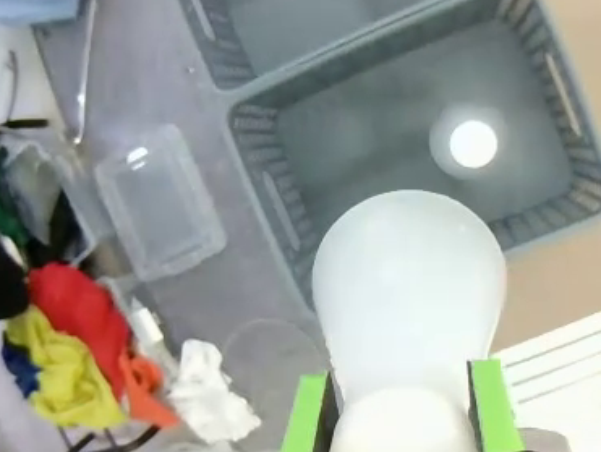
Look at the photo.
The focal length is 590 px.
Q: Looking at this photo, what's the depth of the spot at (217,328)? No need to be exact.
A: 1.69 metres
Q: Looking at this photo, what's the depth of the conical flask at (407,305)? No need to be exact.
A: 0.17 metres
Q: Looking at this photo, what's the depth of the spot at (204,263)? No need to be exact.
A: 1.67 metres
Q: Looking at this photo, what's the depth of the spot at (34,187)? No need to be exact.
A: 1.59 metres
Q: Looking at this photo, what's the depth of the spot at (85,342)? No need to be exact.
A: 1.55 metres
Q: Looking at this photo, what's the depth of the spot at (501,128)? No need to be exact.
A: 0.58 metres
